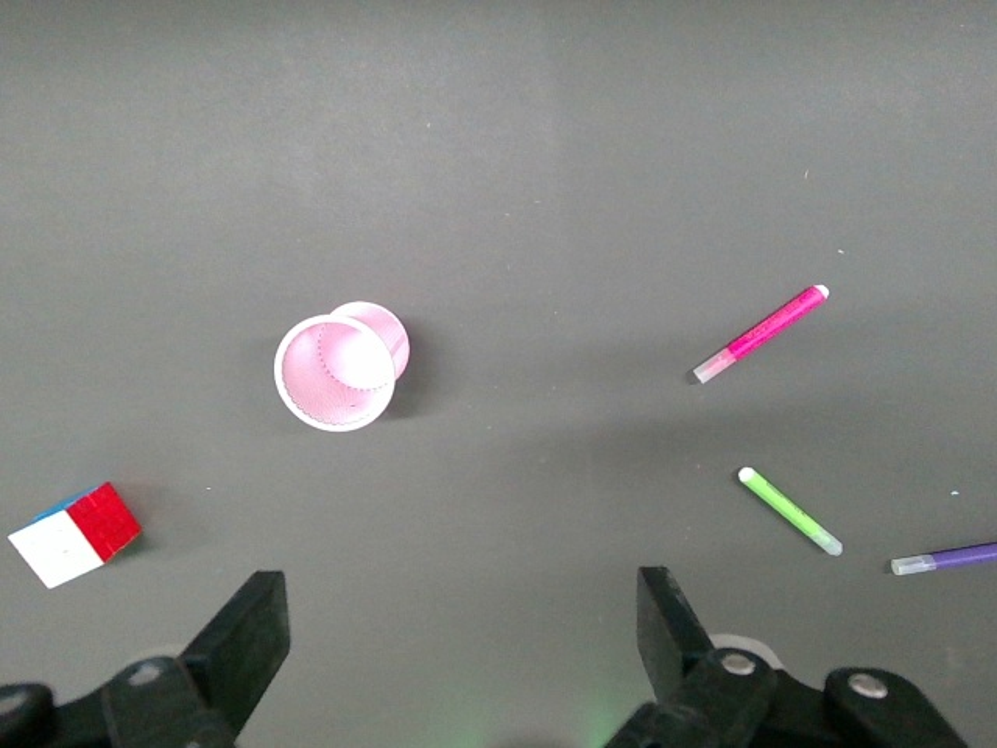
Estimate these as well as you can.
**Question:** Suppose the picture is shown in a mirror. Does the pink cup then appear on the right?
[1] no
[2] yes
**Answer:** 2

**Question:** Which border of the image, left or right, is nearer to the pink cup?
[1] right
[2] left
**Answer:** 2

